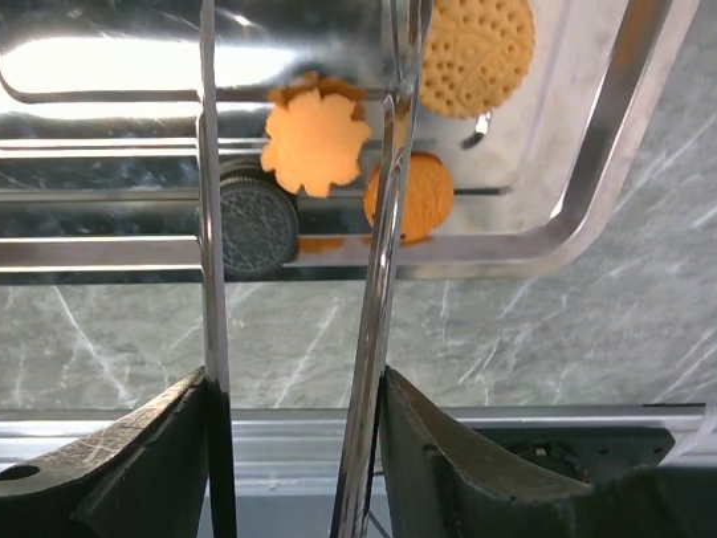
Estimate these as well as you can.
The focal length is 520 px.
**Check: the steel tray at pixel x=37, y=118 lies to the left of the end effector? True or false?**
True.

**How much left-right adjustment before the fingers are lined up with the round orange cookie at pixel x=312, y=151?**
Something like 0.3 cm to the right.

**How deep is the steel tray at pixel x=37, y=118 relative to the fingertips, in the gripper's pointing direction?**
11.8 cm from the fingertips.

